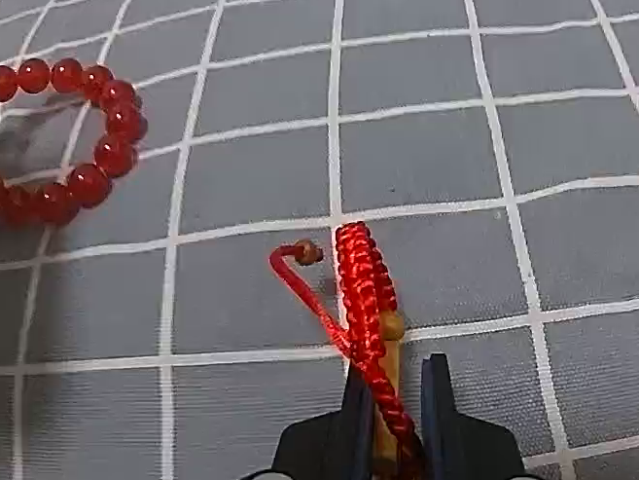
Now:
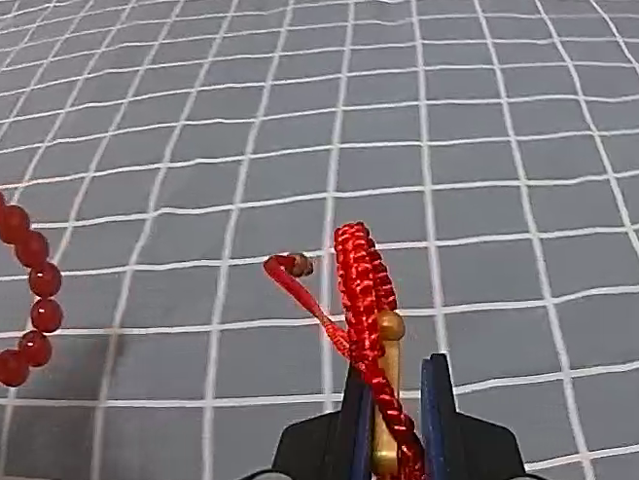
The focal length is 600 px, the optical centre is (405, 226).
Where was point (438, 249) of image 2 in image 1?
[344, 128]
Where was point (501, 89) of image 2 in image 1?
out of view
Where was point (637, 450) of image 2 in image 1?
out of view
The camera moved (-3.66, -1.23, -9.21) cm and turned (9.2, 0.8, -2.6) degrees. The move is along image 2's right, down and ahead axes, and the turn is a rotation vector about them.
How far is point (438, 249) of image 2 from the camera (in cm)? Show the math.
Match in image 1: (344, 128)
Lens distortion: small
Without the rotation = (344, 128) rotated by (-9.2, -0.8, 2.6) degrees = (339, 222)
Disparity in x = 339 - 438 = -99 px
Pixels from centre = 339 - 405 = -66 px
Depth = (focal length · move right - pixels from centre · move ahead) / disparity = (600 · (-3.66) - (-66) · (-9.21)) / (-99) = (-2196 - 607.86) / (-99) = -2803.86 / (-99) = 28.3 cm
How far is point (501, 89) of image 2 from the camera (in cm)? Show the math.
Match in image 1: out of view, so can't triangulate
Depth ≈ 36.9 cm
